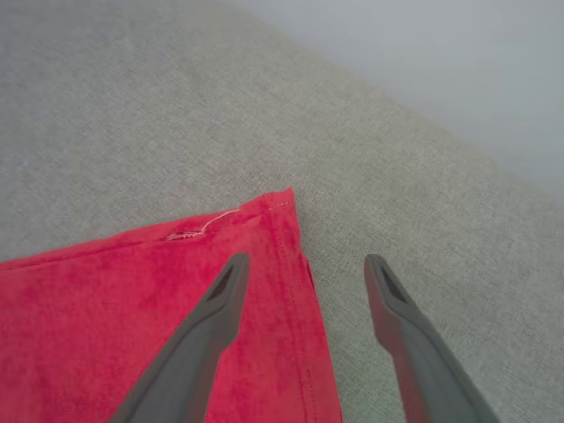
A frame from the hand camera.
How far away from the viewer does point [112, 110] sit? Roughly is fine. 21 cm, roughly.
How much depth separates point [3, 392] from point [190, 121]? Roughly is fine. About 6 cm further away.
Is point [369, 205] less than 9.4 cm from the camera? No.
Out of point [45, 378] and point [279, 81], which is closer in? Should be point [45, 378].
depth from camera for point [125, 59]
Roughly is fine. Roughly 23 cm from the viewpoint.
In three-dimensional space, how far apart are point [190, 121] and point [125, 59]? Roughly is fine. approx 8 cm
